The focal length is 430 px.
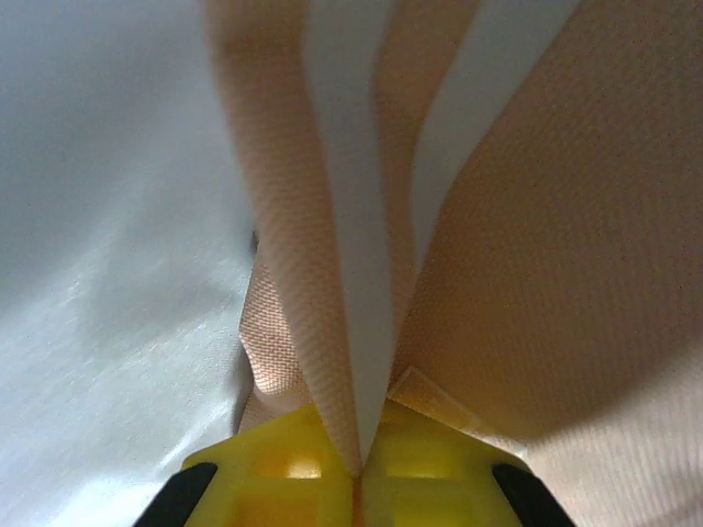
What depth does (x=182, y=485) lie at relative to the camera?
5.8 cm

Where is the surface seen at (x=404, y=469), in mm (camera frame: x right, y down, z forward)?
(9, 34, 72)

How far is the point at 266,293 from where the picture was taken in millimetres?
88

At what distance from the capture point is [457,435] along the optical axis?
72mm

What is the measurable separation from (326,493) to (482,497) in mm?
21

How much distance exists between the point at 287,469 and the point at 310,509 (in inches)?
0.62

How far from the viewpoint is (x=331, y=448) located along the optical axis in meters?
0.069

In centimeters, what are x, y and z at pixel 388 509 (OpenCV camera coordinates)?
(0.5, 3.1, 5.4)

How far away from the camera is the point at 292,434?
0.073 meters

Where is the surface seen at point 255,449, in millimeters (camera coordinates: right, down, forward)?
(-15, 30, 69)

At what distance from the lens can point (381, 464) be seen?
65 mm

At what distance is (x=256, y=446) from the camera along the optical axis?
0.229ft

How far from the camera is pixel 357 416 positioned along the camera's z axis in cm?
7.2

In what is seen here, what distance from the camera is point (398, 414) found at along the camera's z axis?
3.22 inches
